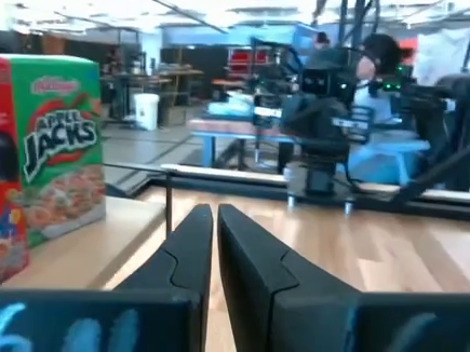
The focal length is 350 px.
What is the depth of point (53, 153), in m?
0.232
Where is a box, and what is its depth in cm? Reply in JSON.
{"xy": [55, 80], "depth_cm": 22.5}
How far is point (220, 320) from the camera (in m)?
0.380
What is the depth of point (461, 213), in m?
0.645
